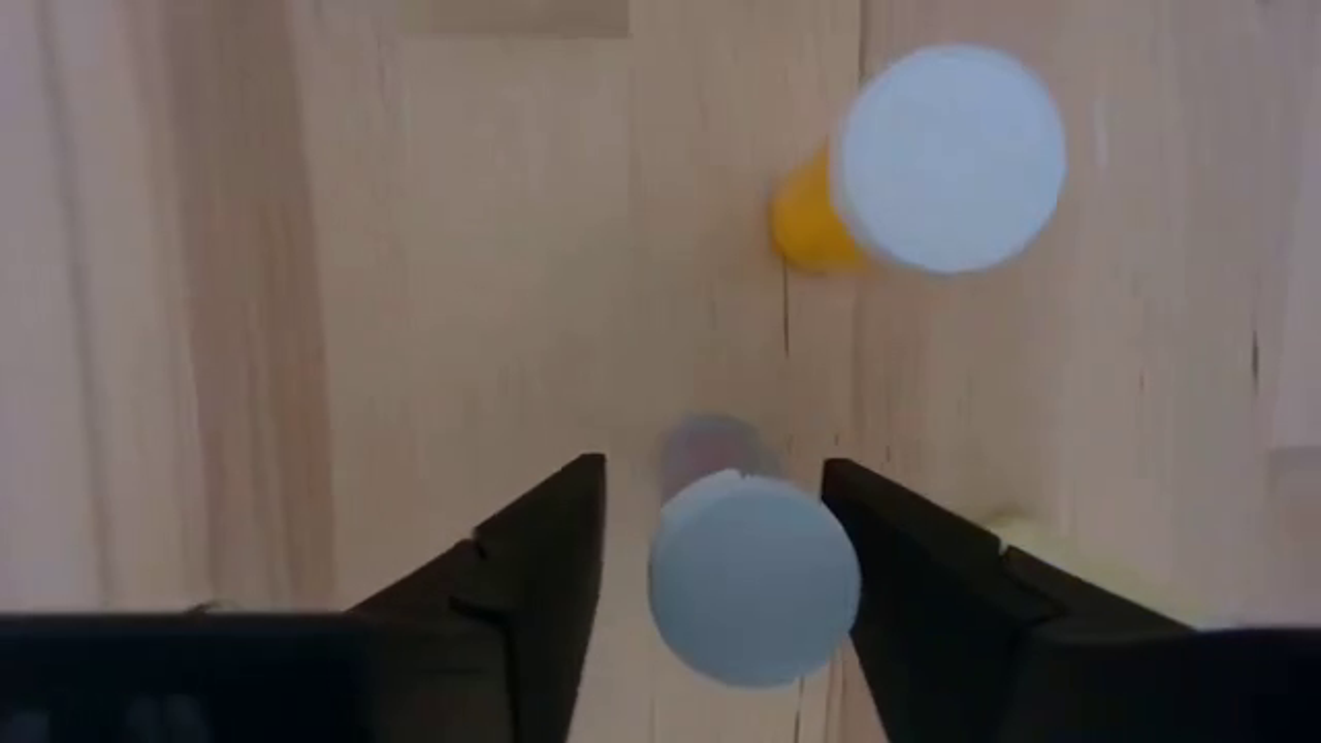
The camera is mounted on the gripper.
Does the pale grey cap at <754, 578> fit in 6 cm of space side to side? yes
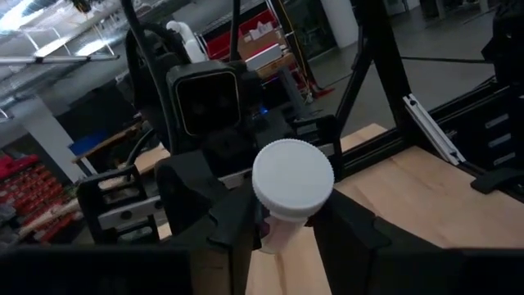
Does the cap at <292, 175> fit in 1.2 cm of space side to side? no
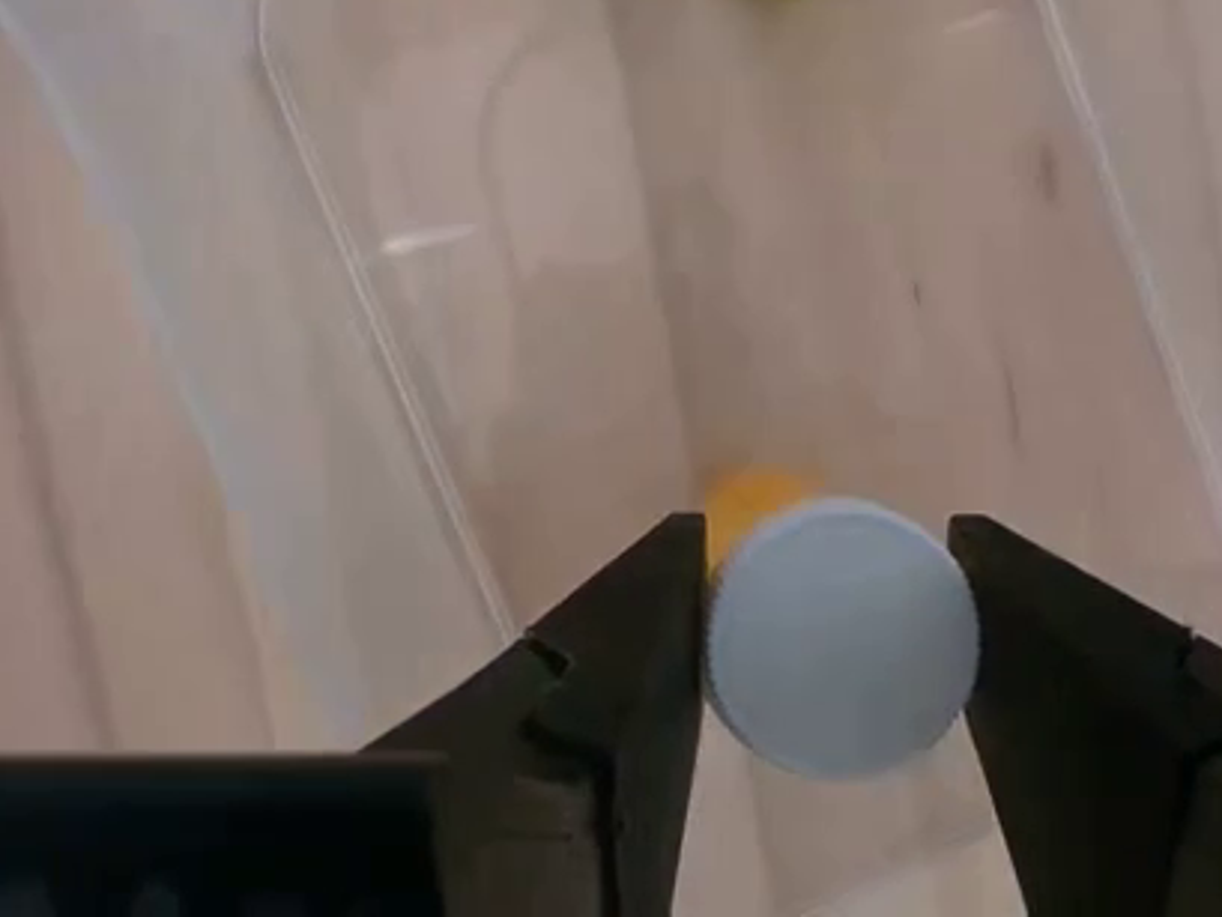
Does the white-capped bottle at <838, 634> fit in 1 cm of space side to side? no
